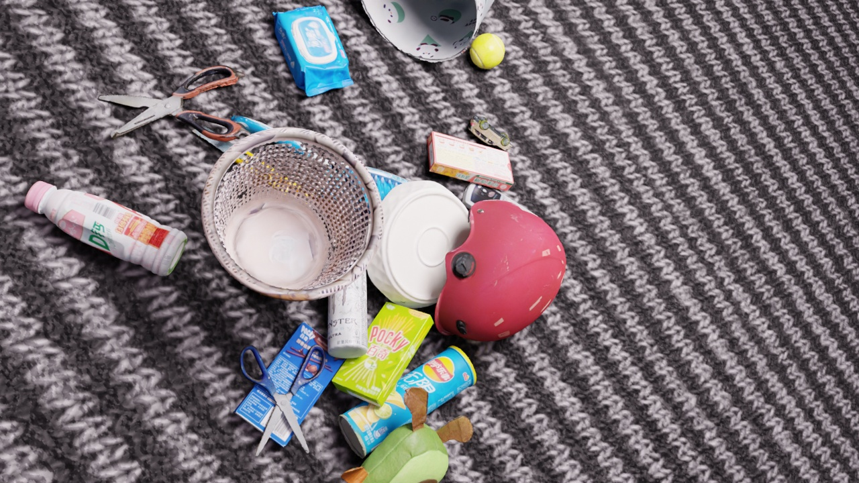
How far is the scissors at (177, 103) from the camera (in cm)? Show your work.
Opposite edges: (111, 134), (241, 126)
Real size parallel to the image plane ~ 19.6 cm
Size in the image = sqrt((241 - 111)**2 + (134 - 126)**2) = 130 px
Focal length ~ 620 px
Distance = focal length * real size / size in the image = 620 * 19.6 / 130 = 93.5 cm
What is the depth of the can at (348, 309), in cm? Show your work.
Opposite edges: (364, 271), (362, 355)
Real size parallel to the image plane ~ 12.6 cm
Size in the image = sqrt((364 - 362)**2 + (355 - 271)**2) = 84 px
Distance = focal length * real size / size in the image = 620 * 12.6 / 84 = 93.0 cm
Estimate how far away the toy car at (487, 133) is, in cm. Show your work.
Opposite edges: (470, 119), (508, 149)
Real size parallel to the image plane ~ 8.9 cm
Size in the image = sqrt((508 - 470)**2 + (149 - 119)**2) = 48 px
Distance = focal length * real size / size in the image = 620 * 8.9 / 48 = 115.0 cm
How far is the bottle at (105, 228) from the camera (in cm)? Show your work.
Opposite edges: (28, 191), (180, 257)
Real size parallel to the image plane ~ 22.3 cm
Size in the image = sqrt((180 - 28)**2 + (257 - 191)**2) = 166 px
Distance = focal length * real size / size in the image = 620 * 22.3 / 166 = 83.3 cm
